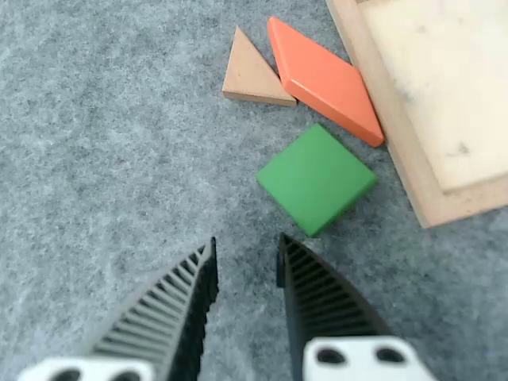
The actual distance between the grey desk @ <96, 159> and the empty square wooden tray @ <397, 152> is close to 129 millimeters.
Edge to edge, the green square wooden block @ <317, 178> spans 33 millimeters.
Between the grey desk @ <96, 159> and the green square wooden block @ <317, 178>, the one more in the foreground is the green square wooden block.
